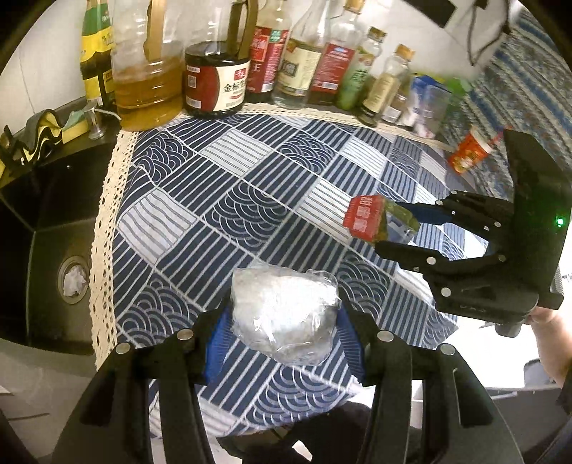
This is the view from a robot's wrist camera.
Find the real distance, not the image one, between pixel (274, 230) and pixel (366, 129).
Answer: Around 31.3 centimetres
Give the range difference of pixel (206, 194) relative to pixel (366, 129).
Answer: Around -15.0 centimetres
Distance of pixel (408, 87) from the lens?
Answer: Around 38.2 centimetres
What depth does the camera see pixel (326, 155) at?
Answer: Around 31.8 centimetres
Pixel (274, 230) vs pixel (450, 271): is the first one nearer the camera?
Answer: No
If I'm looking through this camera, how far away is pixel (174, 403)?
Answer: Around 4.3 centimetres
